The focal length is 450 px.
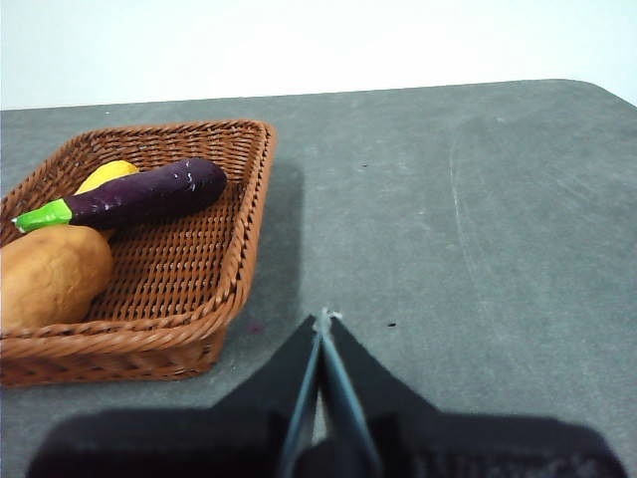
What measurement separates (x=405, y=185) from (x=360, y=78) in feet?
1.086

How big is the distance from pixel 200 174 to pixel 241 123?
0.087m

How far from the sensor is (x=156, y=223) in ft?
1.276

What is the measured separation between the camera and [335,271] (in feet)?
1.128

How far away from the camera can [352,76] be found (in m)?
0.714

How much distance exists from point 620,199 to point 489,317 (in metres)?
0.216

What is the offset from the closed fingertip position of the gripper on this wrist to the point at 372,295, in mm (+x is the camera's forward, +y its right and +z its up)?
(186, 33, -15)

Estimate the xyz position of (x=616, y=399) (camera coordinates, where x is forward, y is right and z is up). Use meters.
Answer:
(0.241, 0.156, -0.087)

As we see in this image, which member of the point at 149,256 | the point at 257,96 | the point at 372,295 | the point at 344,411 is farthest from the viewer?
the point at 257,96

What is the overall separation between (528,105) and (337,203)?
373 mm

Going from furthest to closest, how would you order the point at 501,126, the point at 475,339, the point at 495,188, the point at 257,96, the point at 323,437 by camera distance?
the point at 257,96, the point at 501,126, the point at 495,188, the point at 475,339, the point at 323,437

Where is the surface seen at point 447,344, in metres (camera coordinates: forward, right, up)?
(0.278, 0.075, -0.066)

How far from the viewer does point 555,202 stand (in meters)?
0.411

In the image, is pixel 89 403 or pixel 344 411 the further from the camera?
pixel 89 403

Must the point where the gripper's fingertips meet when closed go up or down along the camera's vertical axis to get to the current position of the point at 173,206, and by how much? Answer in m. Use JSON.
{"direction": "up", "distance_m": 0.051}

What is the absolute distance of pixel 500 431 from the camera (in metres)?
0.055

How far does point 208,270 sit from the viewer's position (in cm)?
33.4

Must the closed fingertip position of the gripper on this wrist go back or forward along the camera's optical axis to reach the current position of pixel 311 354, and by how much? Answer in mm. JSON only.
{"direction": "back", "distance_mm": 33}

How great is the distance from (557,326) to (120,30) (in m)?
0.688

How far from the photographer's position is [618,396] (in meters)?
0.242

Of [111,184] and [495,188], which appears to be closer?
[111,184]

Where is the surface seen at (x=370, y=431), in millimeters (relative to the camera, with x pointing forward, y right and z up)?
(70, 7, -30)

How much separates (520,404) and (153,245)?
0.933ft

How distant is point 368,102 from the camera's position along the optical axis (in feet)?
2.237

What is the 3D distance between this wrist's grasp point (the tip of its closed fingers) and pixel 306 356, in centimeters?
3.5

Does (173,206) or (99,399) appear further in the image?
(173,206)

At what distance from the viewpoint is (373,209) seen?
0.419 m
